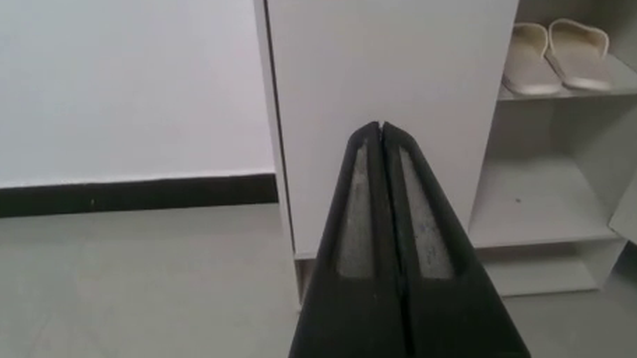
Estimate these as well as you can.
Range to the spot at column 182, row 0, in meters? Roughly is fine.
0.63 m
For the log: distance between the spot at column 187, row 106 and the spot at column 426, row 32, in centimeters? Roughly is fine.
45 cm
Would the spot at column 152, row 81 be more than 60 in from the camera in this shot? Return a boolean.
false
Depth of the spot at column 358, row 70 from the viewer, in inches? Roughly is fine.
17 in
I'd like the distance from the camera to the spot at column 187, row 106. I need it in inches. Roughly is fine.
29 in
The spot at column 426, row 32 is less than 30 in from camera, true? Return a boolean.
true
